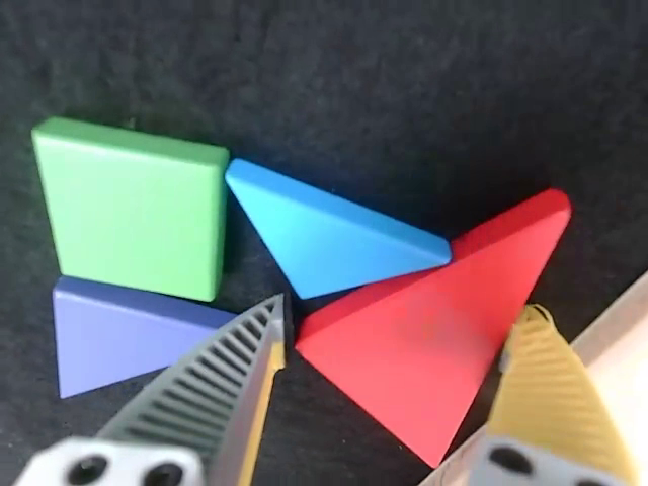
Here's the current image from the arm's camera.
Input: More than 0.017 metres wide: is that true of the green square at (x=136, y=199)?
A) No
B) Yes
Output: B
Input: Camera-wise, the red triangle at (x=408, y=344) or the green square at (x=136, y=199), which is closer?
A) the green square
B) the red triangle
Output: A
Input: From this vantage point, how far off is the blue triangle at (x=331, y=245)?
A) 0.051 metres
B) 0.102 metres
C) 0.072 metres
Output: B
